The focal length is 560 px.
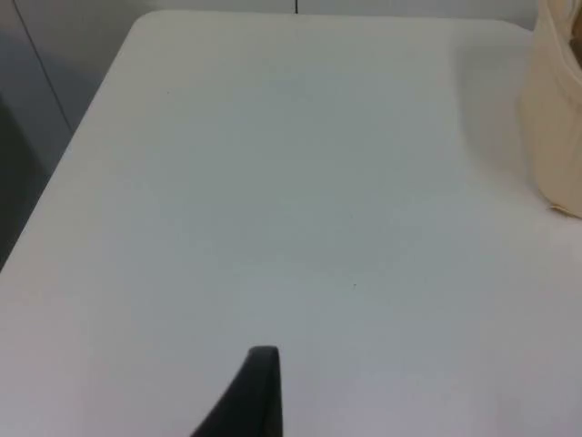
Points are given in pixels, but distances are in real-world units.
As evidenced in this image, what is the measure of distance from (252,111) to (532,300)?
342mm

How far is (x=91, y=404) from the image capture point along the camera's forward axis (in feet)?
1.294

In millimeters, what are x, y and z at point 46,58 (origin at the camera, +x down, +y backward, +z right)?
(-257, -851, -374)

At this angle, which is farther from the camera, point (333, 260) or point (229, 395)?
point (333, 260)

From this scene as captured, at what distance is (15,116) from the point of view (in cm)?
95.5

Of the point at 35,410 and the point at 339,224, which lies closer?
the point at 35,410

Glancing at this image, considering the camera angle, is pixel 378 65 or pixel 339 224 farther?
pixel 378 65

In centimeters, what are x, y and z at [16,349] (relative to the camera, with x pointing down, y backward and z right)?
(9.1, -42.4, -20.9)

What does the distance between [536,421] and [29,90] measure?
2.841ft

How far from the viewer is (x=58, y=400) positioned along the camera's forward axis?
1.302 ft

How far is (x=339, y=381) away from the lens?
0.404 metres

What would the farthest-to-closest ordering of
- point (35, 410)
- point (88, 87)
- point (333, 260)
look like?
1. point (88, 87)
2. point (333, 260)
3. point (35, 410)

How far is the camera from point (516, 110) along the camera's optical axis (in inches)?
23.86

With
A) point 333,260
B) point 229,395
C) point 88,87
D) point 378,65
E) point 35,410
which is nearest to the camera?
point 229,395

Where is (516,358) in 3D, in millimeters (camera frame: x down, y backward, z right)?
(95, -415, 164)

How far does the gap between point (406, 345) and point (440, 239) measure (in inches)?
4.40

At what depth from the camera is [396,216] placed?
0.508m

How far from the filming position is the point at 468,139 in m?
0.576

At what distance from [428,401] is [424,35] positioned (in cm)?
48.9

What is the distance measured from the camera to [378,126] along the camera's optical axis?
1.944ft

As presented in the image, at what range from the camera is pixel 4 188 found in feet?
3.578

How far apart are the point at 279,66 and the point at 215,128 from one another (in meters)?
0.135

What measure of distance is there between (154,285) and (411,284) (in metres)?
0.211
